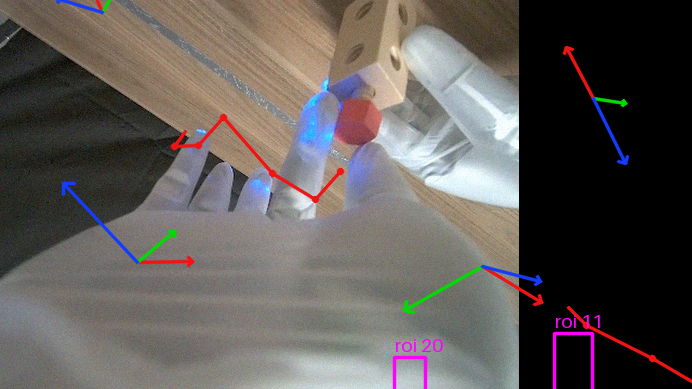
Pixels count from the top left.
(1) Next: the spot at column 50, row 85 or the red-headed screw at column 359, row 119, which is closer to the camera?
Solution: the red-headed screw at column 359, row 119
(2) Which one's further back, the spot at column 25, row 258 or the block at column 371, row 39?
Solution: the spot at column 25, row 258
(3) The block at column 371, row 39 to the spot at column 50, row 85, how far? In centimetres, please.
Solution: approx. 64.0 centimeters
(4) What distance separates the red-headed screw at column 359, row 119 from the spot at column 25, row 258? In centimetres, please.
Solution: approx. 59.7 centimeters
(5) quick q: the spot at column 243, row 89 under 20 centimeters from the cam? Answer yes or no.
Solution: no
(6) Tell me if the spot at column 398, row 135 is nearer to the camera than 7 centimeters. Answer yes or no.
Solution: no
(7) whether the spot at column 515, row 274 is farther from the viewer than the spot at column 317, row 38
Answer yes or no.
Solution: yes
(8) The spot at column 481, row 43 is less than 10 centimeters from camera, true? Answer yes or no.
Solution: no
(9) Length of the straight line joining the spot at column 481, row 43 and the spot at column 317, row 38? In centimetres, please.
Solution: approx. 14.2 centimeters
